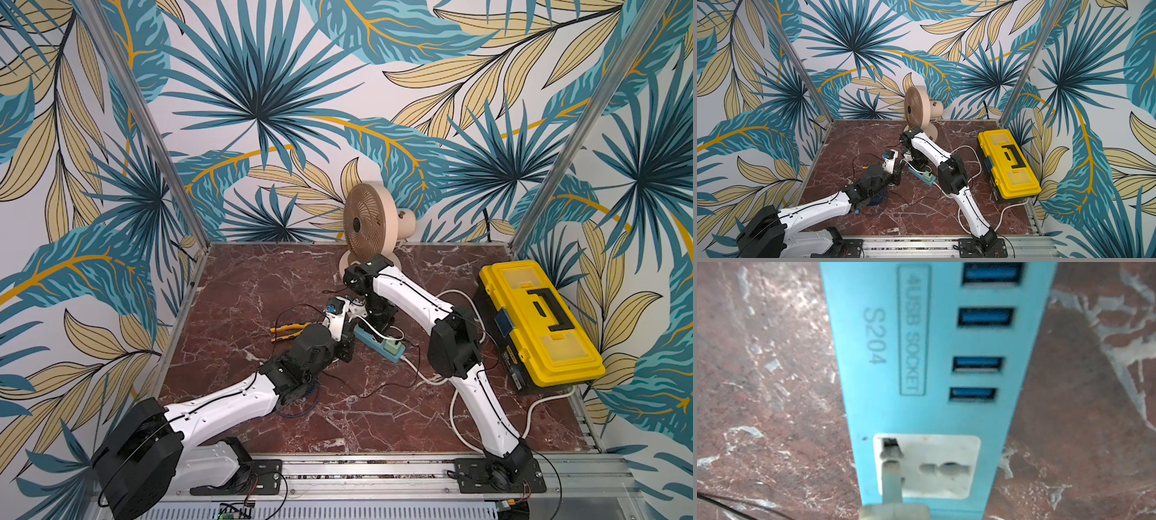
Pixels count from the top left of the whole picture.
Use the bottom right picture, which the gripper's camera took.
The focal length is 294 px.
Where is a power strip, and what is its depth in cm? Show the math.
Position in the image: (934, 317)
Opposite edges: (831, 325), (1023, 381)
Size in the image = √((1023 - 831)² + (381 - 325)²) = 200 px
Real size ≈ 5.0 cm
Distance from the camera = focal length × real size / size in the image = 294 × 5.0 / 200 = 7.3 cm
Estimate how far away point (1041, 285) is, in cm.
6.2
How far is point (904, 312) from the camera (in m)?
0.067
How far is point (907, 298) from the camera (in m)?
0.065
